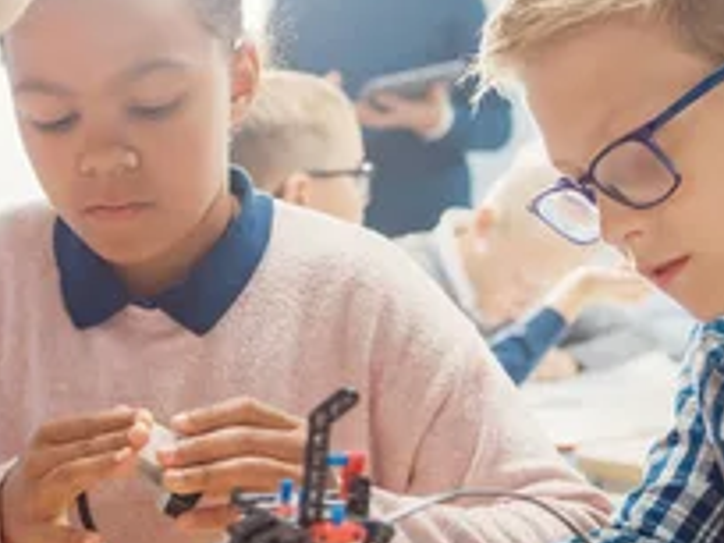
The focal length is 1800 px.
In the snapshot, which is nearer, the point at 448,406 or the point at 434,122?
the point at 448,406

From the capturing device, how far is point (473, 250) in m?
3.80

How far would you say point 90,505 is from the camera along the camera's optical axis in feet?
5.12

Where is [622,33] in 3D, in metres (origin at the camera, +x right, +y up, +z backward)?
(0.17, 0.16, -1.21)

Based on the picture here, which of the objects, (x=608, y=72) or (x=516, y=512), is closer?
(x=608, y=72)

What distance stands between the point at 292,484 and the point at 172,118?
2.08 feet

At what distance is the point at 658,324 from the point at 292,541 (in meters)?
3.33

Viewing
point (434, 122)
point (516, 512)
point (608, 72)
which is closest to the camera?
point (608, 72)

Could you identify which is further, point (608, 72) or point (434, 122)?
point (434, 122)

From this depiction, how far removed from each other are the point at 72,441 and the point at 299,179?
1.22 m

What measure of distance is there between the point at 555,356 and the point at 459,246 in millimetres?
356

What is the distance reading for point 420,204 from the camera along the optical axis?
4118 mm

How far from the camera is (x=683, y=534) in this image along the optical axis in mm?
1369

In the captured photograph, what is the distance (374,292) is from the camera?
1621 mm

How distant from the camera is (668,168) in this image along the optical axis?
1207 mm

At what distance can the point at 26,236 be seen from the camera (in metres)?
1.66

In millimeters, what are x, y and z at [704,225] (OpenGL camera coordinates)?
(229, 31, -1219)

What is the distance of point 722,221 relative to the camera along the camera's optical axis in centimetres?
122

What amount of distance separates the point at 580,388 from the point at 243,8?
7.24 ft

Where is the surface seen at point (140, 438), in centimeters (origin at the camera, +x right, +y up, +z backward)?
(-16, -12, -130)

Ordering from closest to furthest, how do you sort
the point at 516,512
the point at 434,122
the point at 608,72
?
1. the point at 608,72
2. the point at 516,512
3. the point at 434,122

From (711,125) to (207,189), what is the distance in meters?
0.51

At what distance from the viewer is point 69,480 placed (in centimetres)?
132
